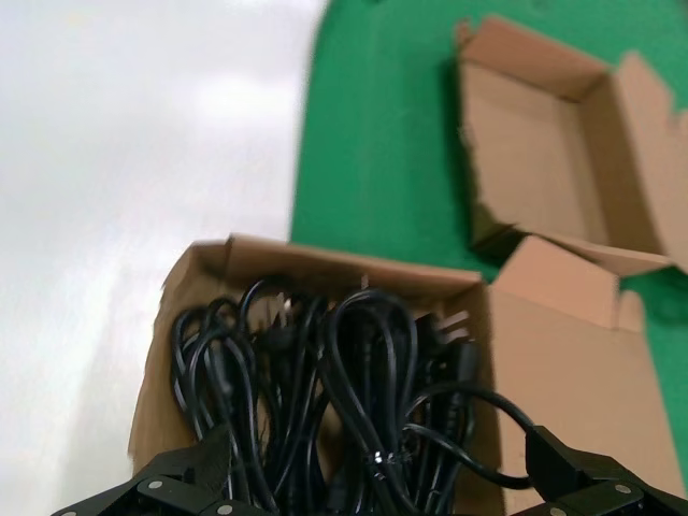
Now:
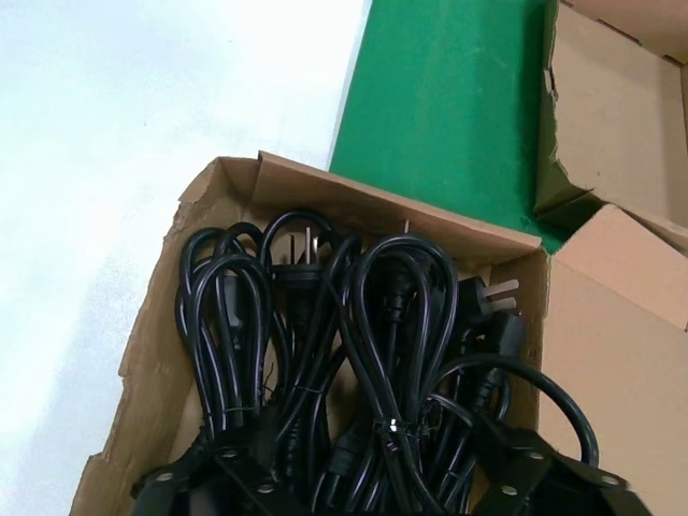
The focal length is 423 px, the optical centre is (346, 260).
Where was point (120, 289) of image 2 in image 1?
[114, 373]
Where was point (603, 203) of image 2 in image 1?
[527, 234]
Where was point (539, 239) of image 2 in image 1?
[478, 272]
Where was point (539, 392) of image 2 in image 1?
[497, 409]
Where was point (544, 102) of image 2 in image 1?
[466, 153]
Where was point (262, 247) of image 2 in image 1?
[241, 317]
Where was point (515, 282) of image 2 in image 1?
[464, 313]
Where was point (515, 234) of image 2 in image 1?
[458, 272]
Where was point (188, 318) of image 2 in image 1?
[185, 392]
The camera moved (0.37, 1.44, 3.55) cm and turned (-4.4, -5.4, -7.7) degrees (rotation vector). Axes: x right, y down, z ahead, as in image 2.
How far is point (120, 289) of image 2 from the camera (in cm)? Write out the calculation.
In image 1: (114, 373)
Lens distortion: small
Without the rotation = (114, 373) rotated by (4.4, 5.4, 7.7) degrees = (156, 307)
Disparity in x = 156 - 120 = 36 px
Pixels from centre = 156 - 346 = -190 px
Depth = (focal length · move right - pixels from centre · move ahead) / disparity = (423 · 0.37 - (-190) · 3.55) / 36 = (156.51 - (-674.5)) / 36 = 831.01 / 36 = 23.1 cm
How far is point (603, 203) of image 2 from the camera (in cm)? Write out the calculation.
In image 1: (527, 234)
Lens distortion: small
Without the rotation = (527, 234) rotated by (4.4, 5.4, 7.7) degrees = (582, 228)
Disparity in y = 228 - 203 = 25 px
Pixels from centre = 228 - 260 = -32 px
Depth = (focal length · move down - pixels from centre · move ahead) / disparity = (423 · 1.44 - (-32) · 3.55) / 25 = (609.12 - (-113.6)) / 25 = 722.72 / 25 = 28.9 cm
